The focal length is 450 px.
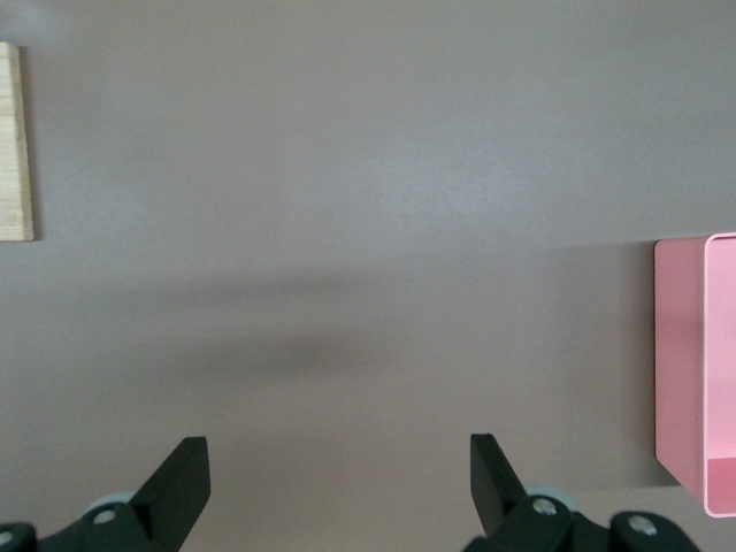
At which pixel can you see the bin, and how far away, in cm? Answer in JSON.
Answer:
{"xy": [696, 368], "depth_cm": 49.4}

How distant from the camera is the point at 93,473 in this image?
604 millimetres

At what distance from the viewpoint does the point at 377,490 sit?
0.605 metres

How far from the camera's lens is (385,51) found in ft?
1.774

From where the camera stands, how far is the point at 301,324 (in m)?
0.580

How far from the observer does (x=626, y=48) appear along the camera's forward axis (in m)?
0.538

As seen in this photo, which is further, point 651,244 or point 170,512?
point 651,244

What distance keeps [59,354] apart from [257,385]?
266 millimetres

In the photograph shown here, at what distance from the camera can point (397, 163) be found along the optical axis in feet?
1.824

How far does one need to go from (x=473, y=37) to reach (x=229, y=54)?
29.9 cm

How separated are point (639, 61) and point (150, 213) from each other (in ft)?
2.094

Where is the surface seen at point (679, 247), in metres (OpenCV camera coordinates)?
(0.361, -0.035, 0.516)

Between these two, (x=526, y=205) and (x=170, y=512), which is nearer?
(x=170, y=512)

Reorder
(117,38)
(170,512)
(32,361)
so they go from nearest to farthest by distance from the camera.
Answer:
1. (170,512)
2. (117,38)
3. (32,361)

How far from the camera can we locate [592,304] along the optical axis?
0.574 metres

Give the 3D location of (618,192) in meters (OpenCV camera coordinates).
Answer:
(0.312, -0.108, 0.558)

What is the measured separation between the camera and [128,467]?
0.602 m

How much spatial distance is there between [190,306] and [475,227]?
1.252 feet
